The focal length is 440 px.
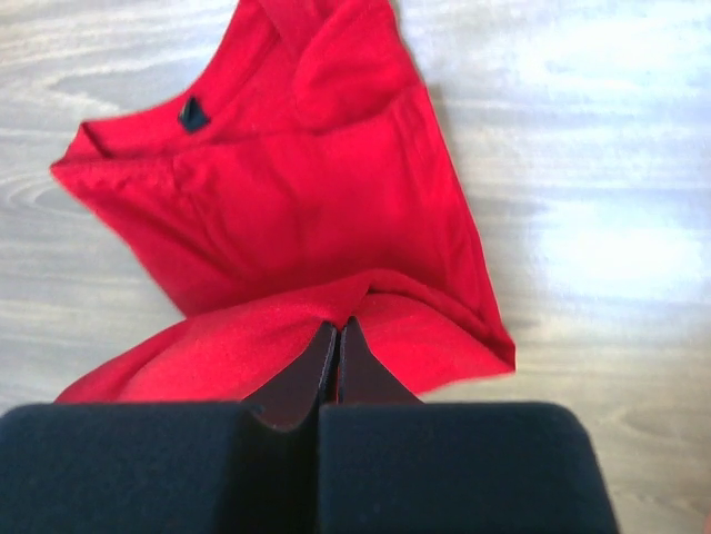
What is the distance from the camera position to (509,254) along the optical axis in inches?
9.94

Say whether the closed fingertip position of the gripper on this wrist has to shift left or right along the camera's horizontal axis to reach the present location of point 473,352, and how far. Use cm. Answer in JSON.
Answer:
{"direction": "right", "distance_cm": 7.3}

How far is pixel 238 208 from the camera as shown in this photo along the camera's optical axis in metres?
0.275

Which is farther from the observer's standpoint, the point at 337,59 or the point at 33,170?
the point at 33,170

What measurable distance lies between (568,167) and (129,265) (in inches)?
11.93

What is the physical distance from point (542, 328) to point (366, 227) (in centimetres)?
12.5

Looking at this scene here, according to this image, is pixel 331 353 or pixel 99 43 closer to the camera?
pixel 331 353

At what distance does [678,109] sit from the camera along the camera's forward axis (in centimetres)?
20.3

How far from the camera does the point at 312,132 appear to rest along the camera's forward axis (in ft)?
0.802

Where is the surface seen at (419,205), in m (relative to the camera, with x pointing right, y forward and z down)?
(0.034, 0.247, -0.036)

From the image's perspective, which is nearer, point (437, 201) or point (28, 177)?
point (437, 201)

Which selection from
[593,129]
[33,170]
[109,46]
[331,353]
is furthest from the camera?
[33,170]

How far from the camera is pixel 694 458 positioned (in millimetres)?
279

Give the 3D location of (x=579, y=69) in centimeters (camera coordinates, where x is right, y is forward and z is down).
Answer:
(10.5, 20.6, -9.5)

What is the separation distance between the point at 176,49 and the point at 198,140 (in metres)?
0.051

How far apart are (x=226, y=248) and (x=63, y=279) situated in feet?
0.543

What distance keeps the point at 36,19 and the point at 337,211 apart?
0.711ft

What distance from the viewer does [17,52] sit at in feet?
0.899

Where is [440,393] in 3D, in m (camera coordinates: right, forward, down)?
(0.057, 0.305, 0.087)

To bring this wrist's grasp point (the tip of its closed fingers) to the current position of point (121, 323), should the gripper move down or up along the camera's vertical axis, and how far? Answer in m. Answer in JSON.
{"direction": "down", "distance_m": 0.024}

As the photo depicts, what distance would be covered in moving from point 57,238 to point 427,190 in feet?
0.940

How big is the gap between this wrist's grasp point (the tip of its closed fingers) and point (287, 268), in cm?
14.2

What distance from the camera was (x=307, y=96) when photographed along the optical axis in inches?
9.18

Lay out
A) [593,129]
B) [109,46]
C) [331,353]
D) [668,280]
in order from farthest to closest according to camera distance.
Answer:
[109,46] > [668,280] > [593,129] > [331,353]

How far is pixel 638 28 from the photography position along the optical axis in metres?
0.194

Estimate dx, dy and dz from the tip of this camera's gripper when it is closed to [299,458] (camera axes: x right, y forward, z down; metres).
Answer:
(0.000, -0.101, 0.001)

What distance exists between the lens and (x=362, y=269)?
0.271 m
